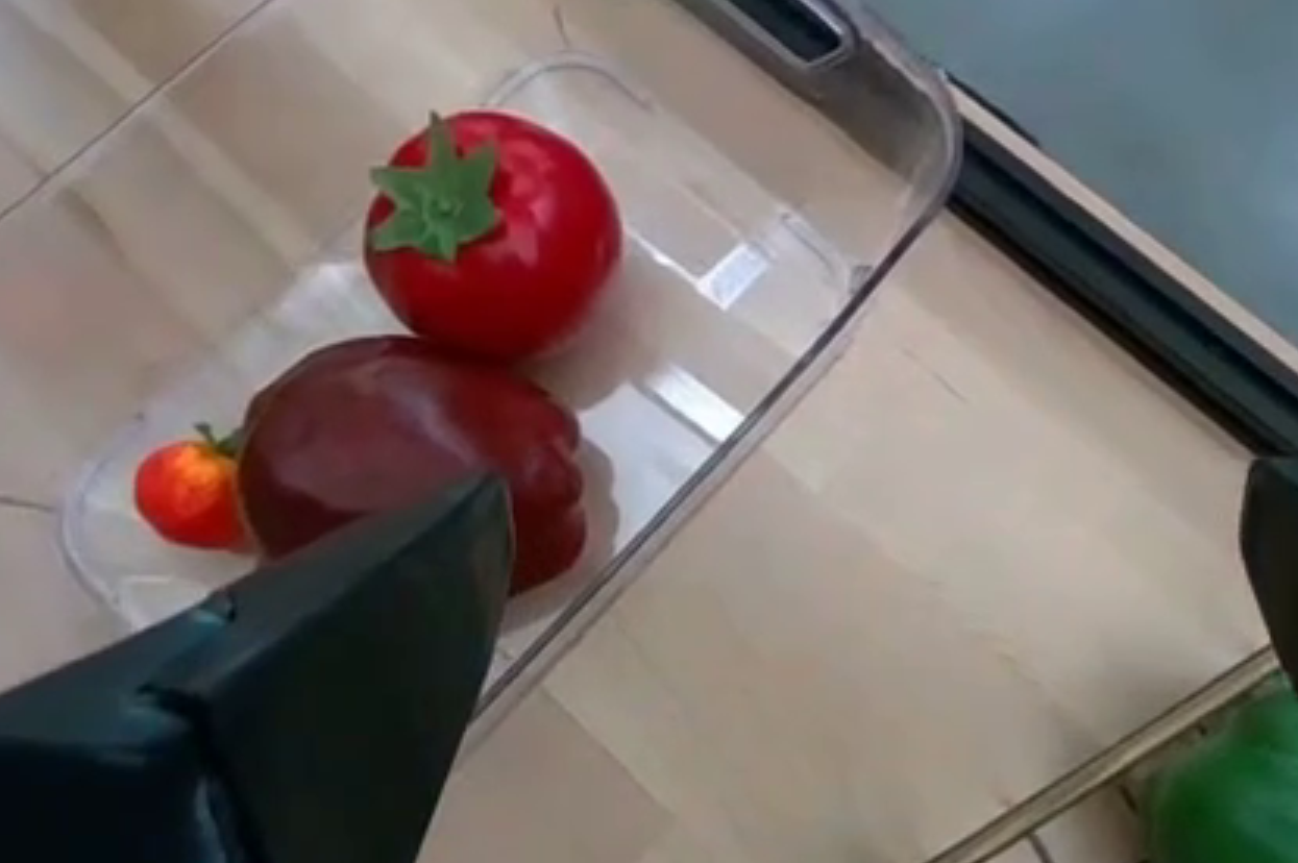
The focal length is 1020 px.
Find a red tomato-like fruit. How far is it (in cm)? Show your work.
Position in the image: (495, 226)
Endpoints: (374, 178), (601, 291)
Apparent span = √((601 − 374)² + (291 − 178)²) = 254 px
Actual span ≈ 6.6 cm
Distance = focal length × actual span ÷ apparent span = 1020 × 6.6 ÷ 254 = 26.5 cm
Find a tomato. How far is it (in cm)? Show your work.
Position in the image: (189, 498)
Endpoints: (189, 442), (189, 545)
Apparent span = 545 − 442 = 103 px
Actual span ≈ 2.9 cm
Distance = focal length × actual span ÷ apparent span = 1020 × 2.9 ÷ 103 = 28.7 cm
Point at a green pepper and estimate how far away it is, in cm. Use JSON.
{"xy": [1265, 845], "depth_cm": 22.7}
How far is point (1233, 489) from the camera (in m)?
0.308
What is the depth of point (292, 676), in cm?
6.9
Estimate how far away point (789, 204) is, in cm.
33.7
